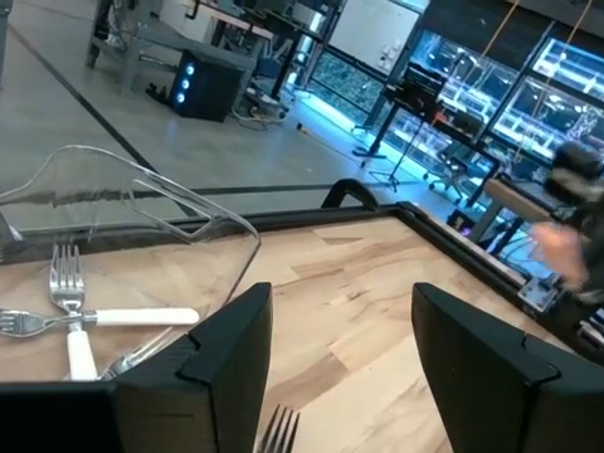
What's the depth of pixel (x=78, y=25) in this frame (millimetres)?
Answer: About 3929 millimetres.
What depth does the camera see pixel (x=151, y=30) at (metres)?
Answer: Close to 2.944 metres.
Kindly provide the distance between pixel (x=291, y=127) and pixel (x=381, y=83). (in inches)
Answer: Straight line: 49.4 inches.
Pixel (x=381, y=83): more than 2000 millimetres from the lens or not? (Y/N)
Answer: Y.
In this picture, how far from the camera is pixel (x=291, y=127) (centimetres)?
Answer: I'd estimate 416.9 centimetres.
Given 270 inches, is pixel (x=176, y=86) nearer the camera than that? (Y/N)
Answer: Y.
